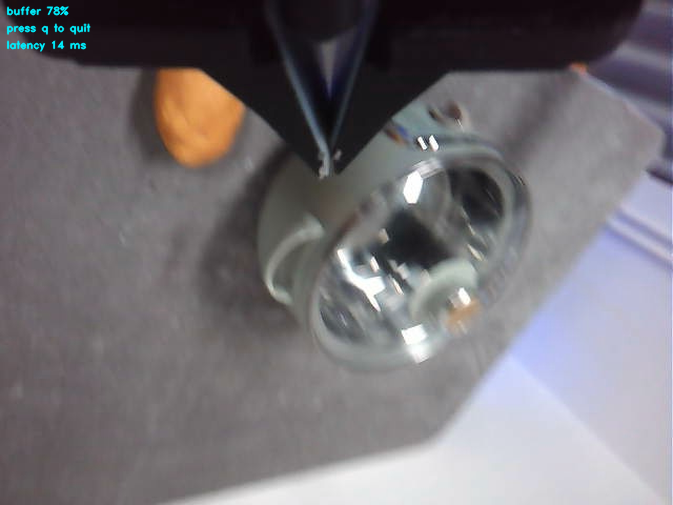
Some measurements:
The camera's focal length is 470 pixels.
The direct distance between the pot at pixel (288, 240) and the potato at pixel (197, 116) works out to 11.1 cm.
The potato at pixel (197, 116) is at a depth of 34.2 cm.
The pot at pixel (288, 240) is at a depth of 36.0 cm.
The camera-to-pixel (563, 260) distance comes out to 85.2 cm.
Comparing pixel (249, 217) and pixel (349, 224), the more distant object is pixel (249, 217).
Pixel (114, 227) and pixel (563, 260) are 74.8 cm apart.
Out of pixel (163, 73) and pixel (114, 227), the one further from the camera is pixel (114, 227).
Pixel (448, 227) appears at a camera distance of 52.6 cm.
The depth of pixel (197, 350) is 54.7 cm.
